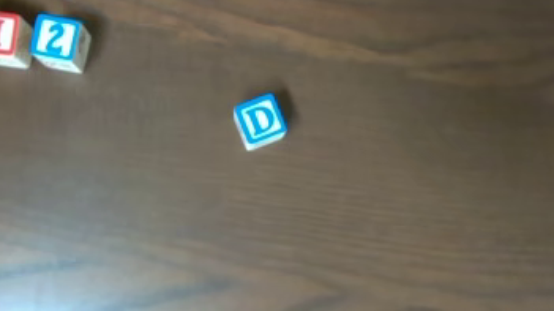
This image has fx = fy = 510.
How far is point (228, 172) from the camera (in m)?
0.390
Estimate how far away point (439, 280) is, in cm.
40.1
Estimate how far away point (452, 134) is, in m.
0.407
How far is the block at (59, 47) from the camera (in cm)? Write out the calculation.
True size ~ 3.6 cm
Edges: (55, 69), (66, 18)
Size in pixels = sqrt((66 - 55)**2 + (69 - 18)**2) = 52 px
Distance from the camera = focal length * true size / size in pixels = 510 * 3.6 / 52 = 35.3 cm
